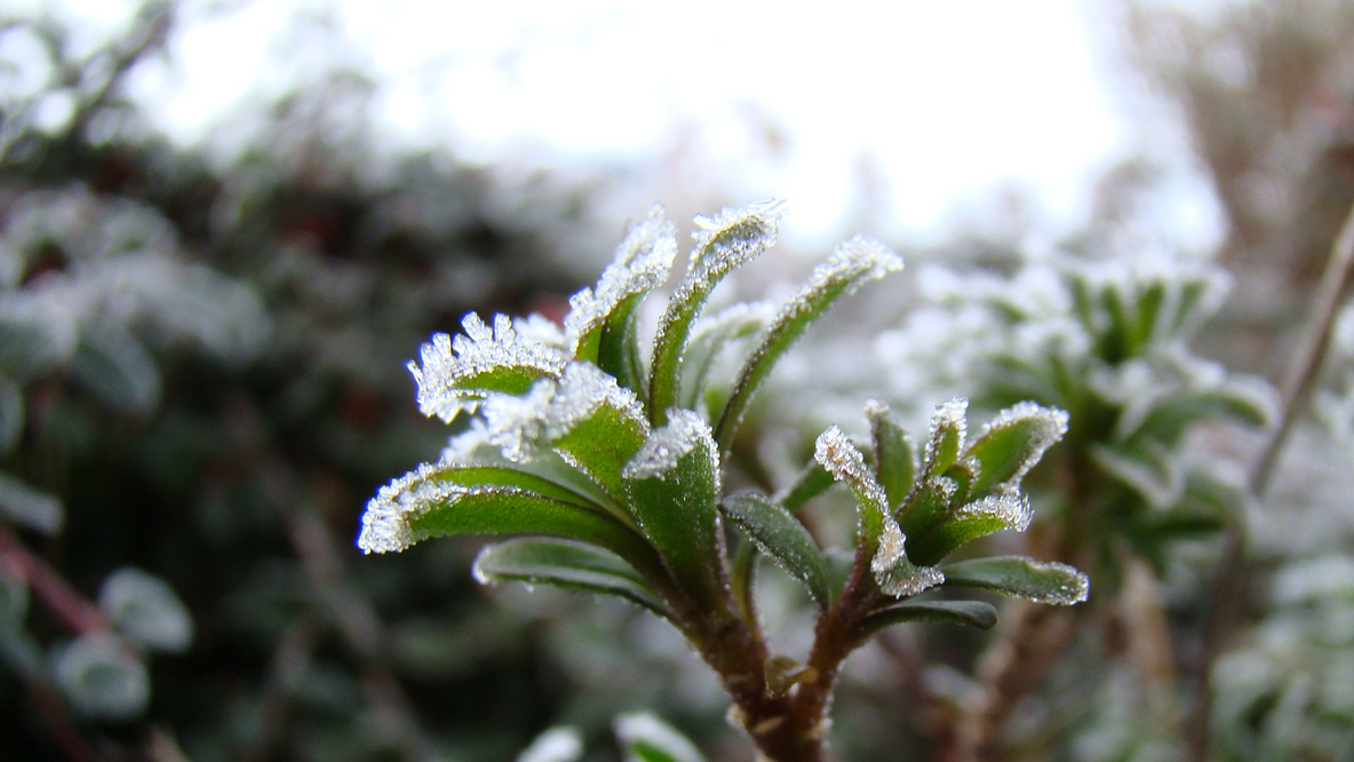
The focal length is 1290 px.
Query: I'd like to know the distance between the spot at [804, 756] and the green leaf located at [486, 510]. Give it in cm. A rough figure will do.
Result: It comes to 3 cm.
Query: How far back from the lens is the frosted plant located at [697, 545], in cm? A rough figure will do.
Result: About 11 cm.
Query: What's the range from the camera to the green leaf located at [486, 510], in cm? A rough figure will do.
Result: The green leaf located at [486, 510] sits about 10 cm away.
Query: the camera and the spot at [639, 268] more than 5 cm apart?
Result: Yes
